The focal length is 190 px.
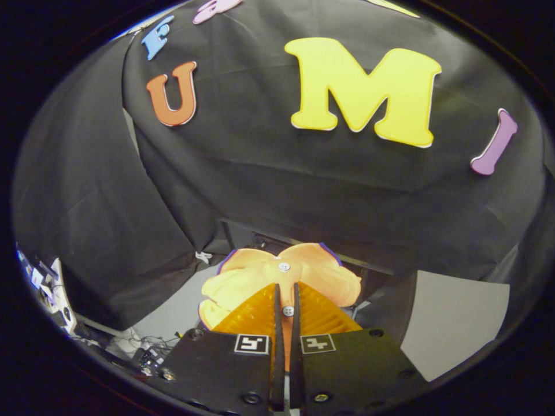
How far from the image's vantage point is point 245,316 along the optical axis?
3.35 inches

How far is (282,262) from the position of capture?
0.453 feet

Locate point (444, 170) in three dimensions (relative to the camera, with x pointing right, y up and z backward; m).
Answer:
(0.469, 0.126, -0.355)

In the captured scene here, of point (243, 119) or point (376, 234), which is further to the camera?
point (376, 234)

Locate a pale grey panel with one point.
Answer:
(452, 320)

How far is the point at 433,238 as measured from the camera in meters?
0.558

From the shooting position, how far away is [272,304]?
101mm

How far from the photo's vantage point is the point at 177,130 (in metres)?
0.645

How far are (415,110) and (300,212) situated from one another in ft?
1.947

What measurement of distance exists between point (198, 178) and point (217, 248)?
27.75 inches

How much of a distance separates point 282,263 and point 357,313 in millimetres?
410

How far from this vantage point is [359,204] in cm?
59.8

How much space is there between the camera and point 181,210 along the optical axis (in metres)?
1.057

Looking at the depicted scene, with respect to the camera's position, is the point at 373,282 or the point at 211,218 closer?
the point at 373,282

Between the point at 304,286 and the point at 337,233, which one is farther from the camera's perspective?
the point at 337,233

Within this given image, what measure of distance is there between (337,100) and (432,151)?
0.955ft

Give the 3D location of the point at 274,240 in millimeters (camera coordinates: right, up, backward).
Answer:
(-5, -70, -347)

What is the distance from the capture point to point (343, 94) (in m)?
0.332

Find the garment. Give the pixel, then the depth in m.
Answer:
[279,277], 0.129 m
